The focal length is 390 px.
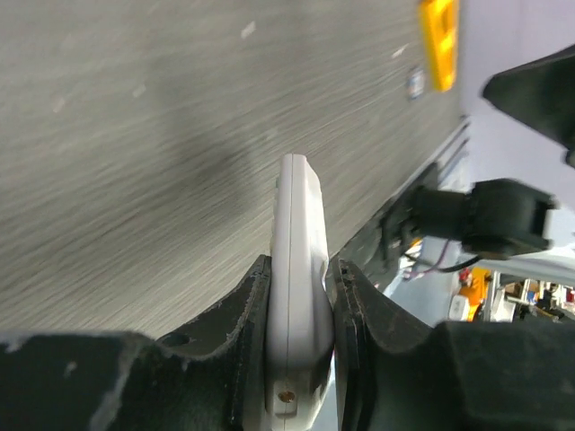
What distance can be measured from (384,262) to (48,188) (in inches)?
14.19

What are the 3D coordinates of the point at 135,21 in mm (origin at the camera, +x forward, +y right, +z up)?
(170, -65, 83)

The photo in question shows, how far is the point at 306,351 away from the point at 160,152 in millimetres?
128

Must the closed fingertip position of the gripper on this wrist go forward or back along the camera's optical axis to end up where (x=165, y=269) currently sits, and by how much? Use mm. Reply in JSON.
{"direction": "forward", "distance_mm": 53}

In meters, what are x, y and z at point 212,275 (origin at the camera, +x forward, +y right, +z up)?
(0.229, -0.043, -0.035)

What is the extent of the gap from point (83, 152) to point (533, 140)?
71.4 centimetres

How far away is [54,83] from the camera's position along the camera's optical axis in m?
0.149

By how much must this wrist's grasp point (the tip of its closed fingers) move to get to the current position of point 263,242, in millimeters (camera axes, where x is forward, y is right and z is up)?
(115, -23, 0)

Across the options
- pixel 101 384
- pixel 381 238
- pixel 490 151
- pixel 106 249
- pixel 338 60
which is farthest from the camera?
pixel 490 151

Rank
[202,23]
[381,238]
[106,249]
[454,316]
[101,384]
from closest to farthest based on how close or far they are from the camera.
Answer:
[101,384] < [106,249] < [202,23] < [381,238] < [454,316]

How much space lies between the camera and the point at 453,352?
0.037m

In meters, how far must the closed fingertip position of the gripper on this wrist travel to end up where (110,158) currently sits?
0.096

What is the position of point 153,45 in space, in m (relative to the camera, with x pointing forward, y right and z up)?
(0.178, -0.060, 0.076)

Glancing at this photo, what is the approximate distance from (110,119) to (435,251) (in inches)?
20.31

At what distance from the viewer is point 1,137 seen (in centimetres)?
13.9

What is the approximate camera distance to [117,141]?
0.171 meters

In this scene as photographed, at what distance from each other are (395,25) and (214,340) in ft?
1.306

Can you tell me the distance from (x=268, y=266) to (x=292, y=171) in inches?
2.69

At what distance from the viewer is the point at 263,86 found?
0.241 meters

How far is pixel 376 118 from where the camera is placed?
1.246 feet

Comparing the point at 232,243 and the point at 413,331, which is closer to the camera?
the point at 413,331

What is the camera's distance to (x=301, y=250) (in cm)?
13.3

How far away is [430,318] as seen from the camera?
0.691m

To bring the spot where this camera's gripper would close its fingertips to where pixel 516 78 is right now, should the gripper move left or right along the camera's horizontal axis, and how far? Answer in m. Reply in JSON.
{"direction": "right", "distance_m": 0.113}

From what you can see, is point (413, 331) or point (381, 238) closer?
point (413, 331)

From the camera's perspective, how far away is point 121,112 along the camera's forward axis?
0.171 metres

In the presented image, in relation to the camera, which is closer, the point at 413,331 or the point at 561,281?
the point at 413,331
